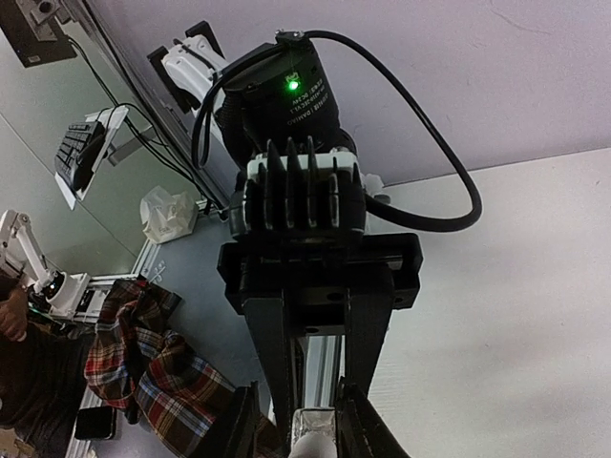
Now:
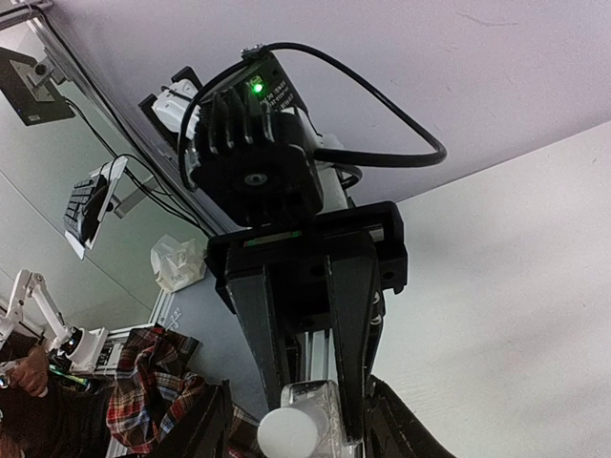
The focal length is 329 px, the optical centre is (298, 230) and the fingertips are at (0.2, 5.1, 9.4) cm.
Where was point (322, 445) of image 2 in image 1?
out of view
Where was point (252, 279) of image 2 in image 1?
[269, 301]
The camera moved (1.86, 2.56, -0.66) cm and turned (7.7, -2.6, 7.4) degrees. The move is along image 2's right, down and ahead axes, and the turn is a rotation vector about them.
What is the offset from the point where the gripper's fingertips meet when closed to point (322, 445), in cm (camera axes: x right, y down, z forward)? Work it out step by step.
Match in image 1: out of view, so can't triangulate
Depth by eye: about 8.6 cm
Right of the camera: about 0.7 cm
Down from the camera: about 6.6 cm
From the fingertips = (right, down, depth) - fingertips = (0.7, 6.6, 8.6) - (0.2, 5.1, 9.4) = (0.5, 1.5, -0.8) cm
Is that point where the fingertips would close? yes
